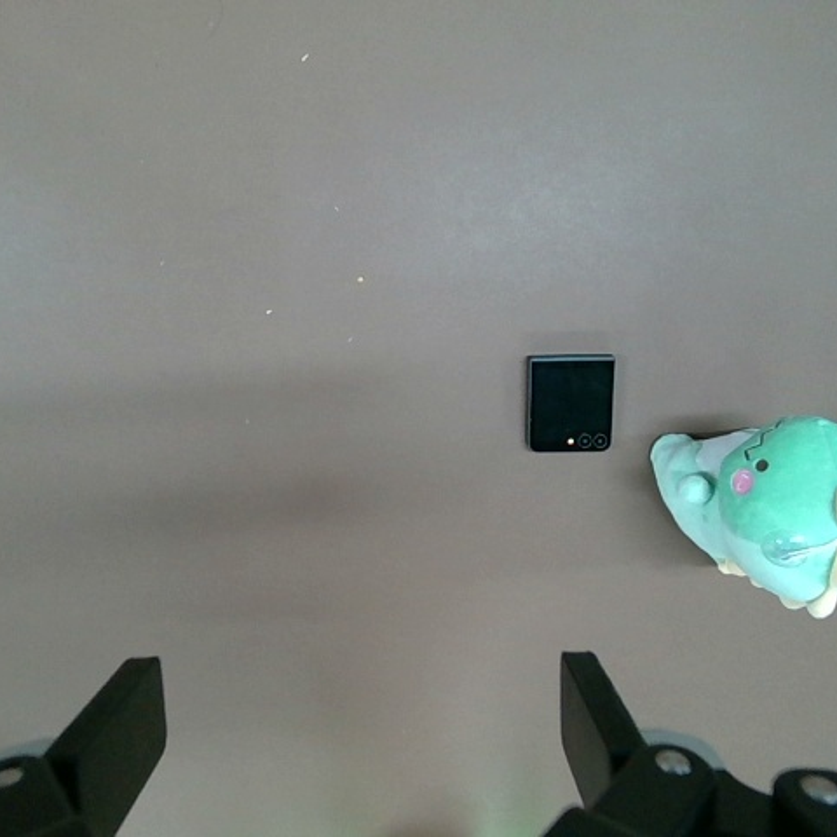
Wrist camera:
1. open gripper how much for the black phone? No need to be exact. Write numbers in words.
seven centimetres
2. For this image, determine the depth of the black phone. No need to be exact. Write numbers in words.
fifty-seven centimetres
